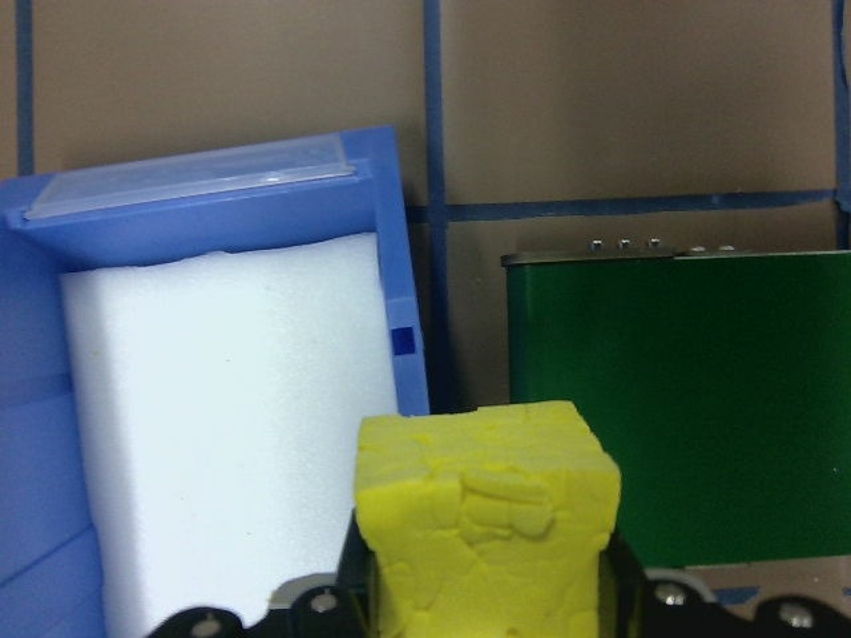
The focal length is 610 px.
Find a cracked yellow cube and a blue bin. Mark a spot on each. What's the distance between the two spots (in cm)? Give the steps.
Cracked yellow cube: pixel (486, 508), depth ≈ 13.2 cm
Blue bin: pixel (326, 186), depth ≈ 29.4 cm
Gap across the image ≈ 12.1 cm
Depth gap = 29.4 − 13.2 = 16.2 cm
Total distance = √(gap across the image² + depth gap²) = √(12.1² + 16.2²) = 20.2 cm
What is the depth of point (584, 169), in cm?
35.9
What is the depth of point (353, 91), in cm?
35.7
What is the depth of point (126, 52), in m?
0.356
